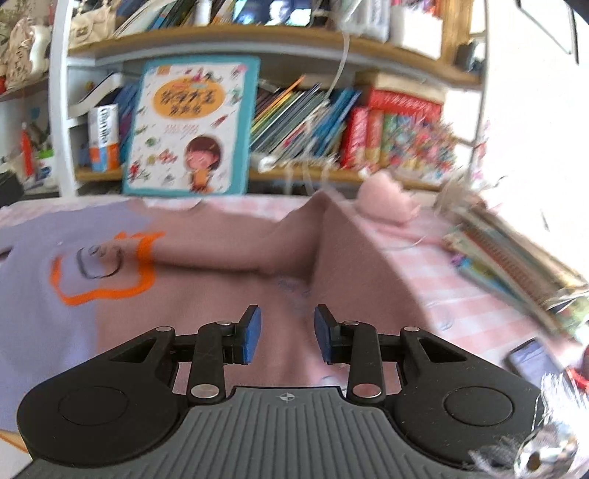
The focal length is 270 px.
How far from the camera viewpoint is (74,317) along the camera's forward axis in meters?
0.20

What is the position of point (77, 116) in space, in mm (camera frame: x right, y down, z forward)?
(-456, -281, 421)

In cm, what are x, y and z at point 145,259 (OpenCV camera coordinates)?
(-14.9, 1.5, 26.5)

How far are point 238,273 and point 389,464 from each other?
0.25 m

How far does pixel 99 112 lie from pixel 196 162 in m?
0.25

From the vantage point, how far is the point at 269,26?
14.58 inches

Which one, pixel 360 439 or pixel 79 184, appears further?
pixel 79 184

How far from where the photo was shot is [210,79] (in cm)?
43.5

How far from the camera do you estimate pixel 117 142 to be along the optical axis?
490 mm

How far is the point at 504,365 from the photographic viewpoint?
0.19 m

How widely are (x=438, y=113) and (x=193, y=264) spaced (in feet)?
2.11

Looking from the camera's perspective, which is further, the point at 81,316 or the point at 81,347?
the point at 81,316

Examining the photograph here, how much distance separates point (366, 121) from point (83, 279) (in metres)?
0.59

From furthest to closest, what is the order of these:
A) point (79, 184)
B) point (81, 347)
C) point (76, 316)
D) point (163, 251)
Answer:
1. point (79, 184)
2. point (163, 251)
3. point (76, 316)
4. point (81, 347)

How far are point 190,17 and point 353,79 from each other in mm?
425

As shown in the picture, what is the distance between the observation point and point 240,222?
38.2cm

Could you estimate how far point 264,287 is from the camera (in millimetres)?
261

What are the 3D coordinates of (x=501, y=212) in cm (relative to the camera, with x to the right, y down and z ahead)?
(33.8, -5.1, 32.9)

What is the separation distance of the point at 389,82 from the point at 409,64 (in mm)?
71

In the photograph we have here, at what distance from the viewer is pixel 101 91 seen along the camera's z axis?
40.7 cm

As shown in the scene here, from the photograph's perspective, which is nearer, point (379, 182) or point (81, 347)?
point (81, 347)

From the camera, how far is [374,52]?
1.404ft

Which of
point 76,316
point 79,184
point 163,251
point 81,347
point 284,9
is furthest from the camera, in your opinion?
point 79,184
